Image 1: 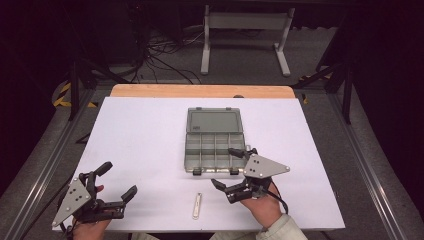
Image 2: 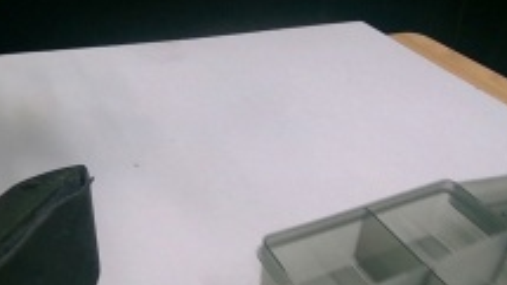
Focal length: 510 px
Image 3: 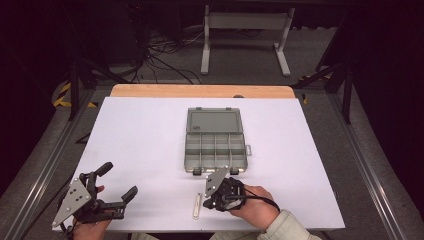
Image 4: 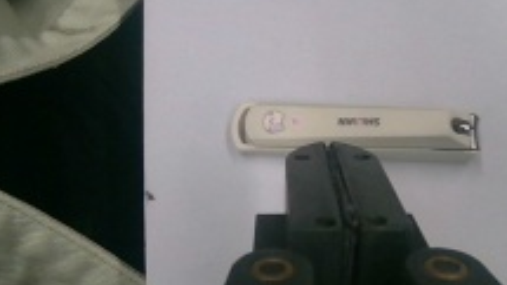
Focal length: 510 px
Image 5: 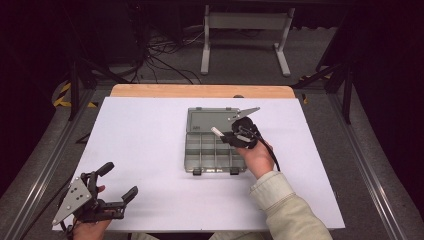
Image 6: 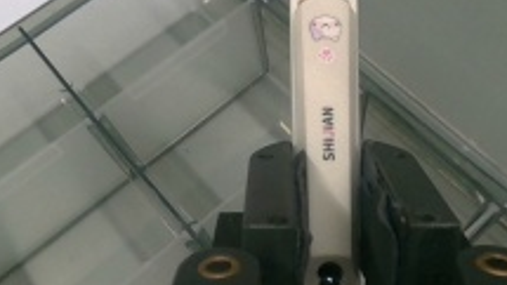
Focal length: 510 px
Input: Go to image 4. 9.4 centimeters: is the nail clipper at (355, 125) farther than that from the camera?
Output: Yes
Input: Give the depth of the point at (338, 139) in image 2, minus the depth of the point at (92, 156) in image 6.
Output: 24.4 centimeters
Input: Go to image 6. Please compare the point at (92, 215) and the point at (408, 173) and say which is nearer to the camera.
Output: The point at (408, 173)
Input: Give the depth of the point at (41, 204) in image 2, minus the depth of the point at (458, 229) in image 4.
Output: -7.0 centimeters
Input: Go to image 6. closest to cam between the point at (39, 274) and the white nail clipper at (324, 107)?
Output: The white nail clipper at (324, 107)
